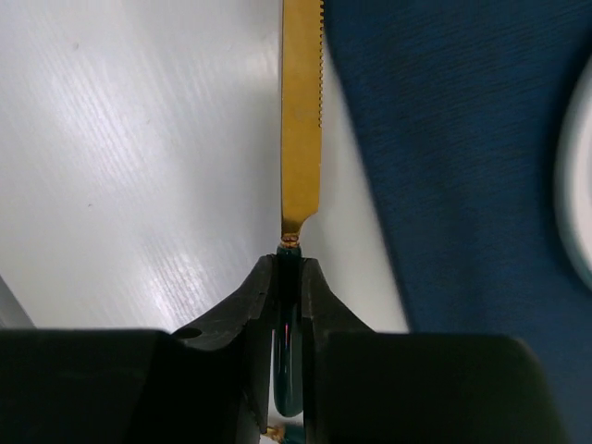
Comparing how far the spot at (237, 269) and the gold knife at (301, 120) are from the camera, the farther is the spot at (237, 269).
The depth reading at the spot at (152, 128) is 0.145 metres.
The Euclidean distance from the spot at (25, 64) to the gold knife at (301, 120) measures 0.106 metres.
